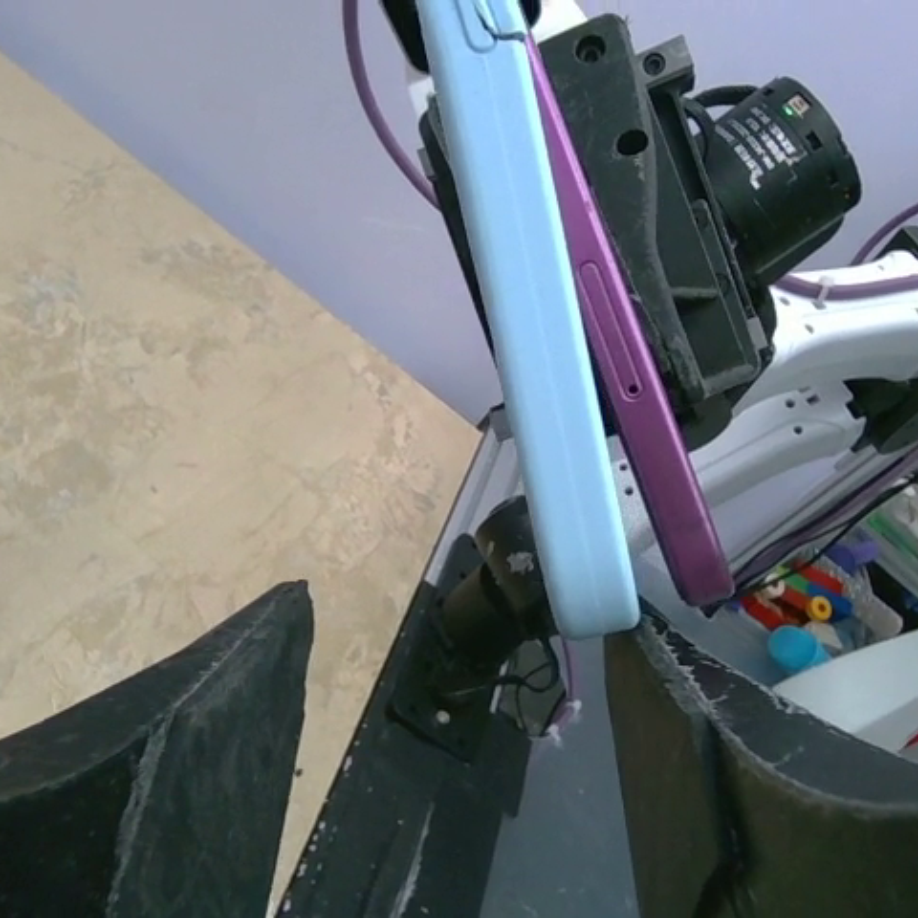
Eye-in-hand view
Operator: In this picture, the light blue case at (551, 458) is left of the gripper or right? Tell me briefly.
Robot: Easy: right.
